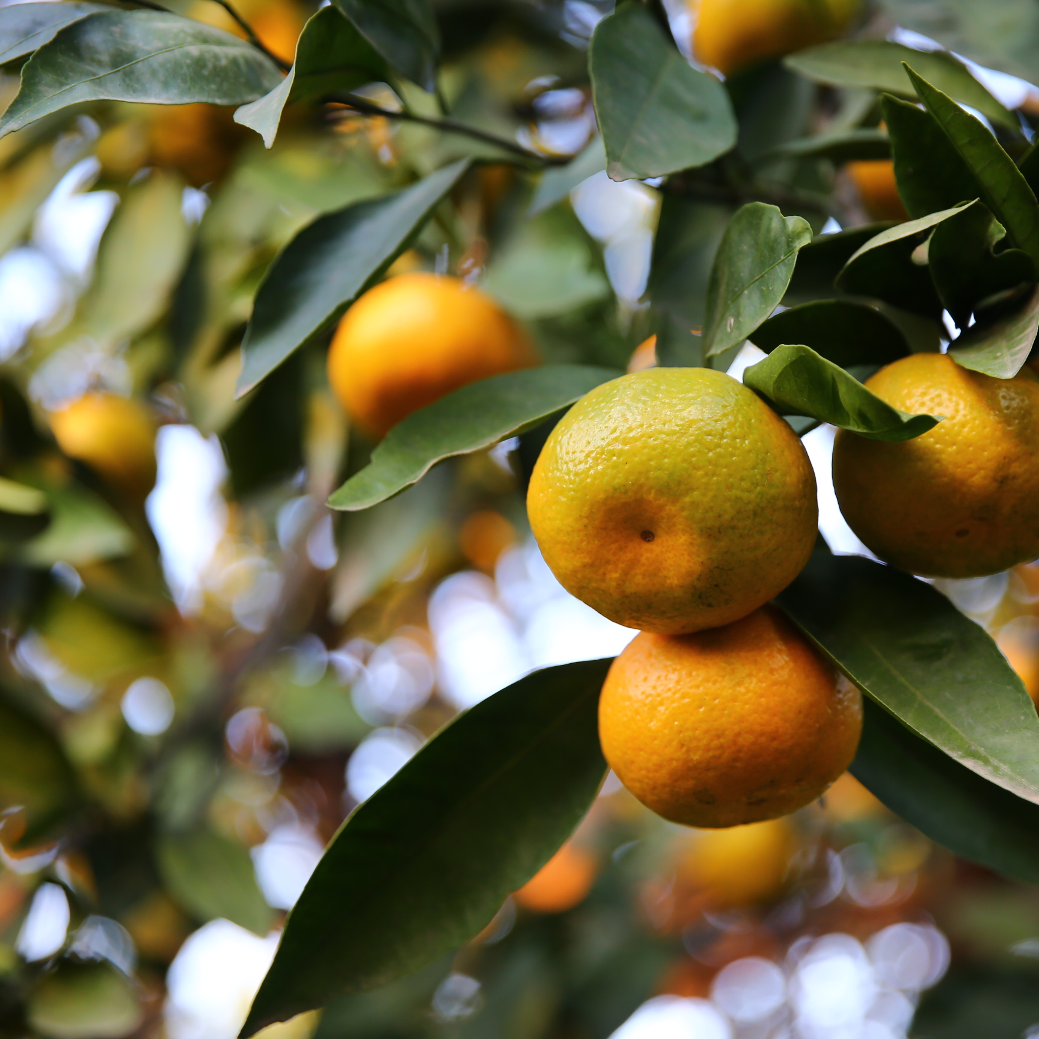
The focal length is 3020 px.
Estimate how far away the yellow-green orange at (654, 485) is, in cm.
57.6
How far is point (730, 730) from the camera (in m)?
0.593
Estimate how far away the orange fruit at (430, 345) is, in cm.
71.4
